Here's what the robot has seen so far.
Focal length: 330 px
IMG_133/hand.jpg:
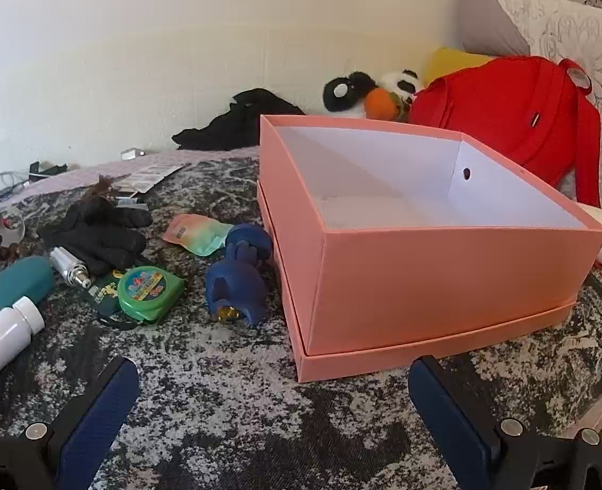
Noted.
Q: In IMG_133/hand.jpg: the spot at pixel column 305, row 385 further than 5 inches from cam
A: Yep
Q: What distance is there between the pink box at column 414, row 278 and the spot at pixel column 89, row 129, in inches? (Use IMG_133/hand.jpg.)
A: 33.2
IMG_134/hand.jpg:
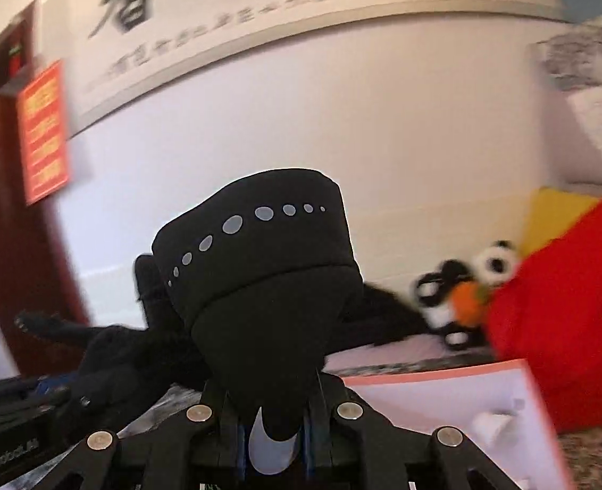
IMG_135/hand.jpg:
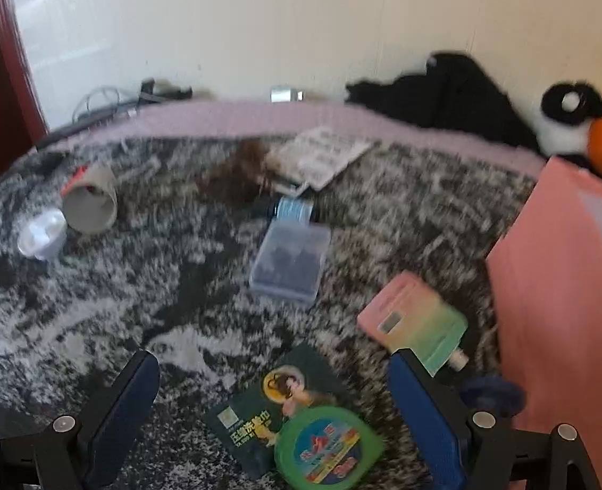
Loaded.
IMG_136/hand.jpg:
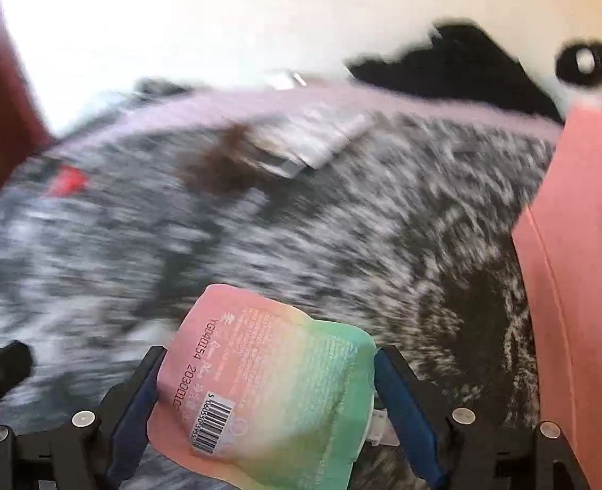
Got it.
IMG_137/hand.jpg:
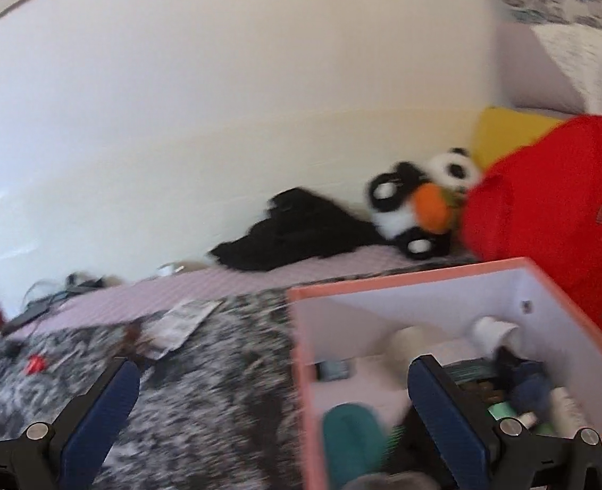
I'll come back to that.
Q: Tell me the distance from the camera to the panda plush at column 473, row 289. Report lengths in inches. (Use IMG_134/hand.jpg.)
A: 25.8
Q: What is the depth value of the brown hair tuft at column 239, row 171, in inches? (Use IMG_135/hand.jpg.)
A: 13.1
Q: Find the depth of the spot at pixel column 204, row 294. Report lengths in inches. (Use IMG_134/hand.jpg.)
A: 3.4
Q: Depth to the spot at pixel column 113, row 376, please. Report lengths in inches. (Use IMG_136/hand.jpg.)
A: 6.6
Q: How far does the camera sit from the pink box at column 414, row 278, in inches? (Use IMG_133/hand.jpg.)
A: 7.6
